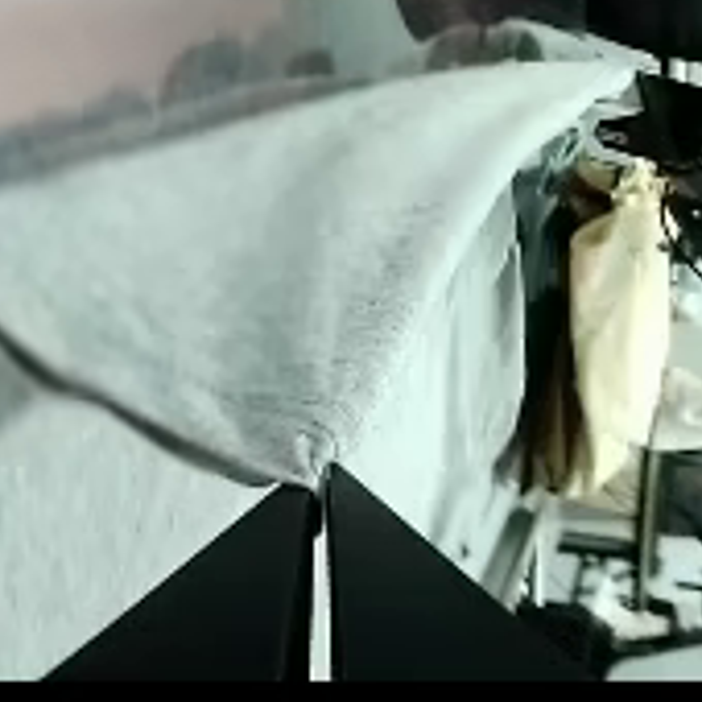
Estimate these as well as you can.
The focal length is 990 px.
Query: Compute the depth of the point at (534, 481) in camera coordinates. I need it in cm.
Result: 100.5 centimetres
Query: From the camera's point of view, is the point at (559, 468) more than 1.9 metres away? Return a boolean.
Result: False
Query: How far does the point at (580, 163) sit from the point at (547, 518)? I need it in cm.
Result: 36.4 centimetres
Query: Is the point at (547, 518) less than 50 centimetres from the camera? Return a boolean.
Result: False
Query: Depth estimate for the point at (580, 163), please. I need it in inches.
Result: 37.0 inches
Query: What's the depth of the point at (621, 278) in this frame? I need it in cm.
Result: 90.5 centimetres
